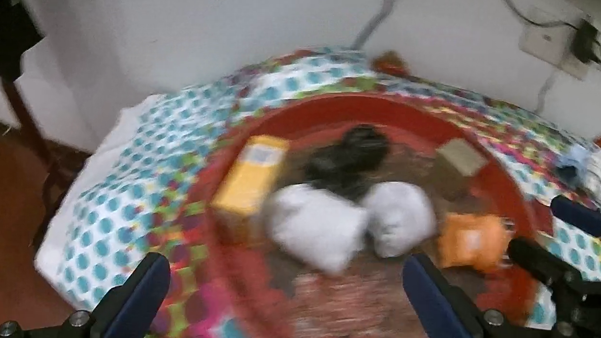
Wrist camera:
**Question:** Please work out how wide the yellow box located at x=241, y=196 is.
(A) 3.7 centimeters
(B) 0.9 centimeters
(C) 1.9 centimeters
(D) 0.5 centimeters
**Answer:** (A)

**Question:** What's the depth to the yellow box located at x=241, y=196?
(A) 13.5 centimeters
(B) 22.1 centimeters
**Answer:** (B)

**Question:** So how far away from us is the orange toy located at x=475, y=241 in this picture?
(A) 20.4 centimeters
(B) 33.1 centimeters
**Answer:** (A)

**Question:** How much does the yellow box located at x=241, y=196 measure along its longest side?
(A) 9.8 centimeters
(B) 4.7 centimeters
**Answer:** (A)

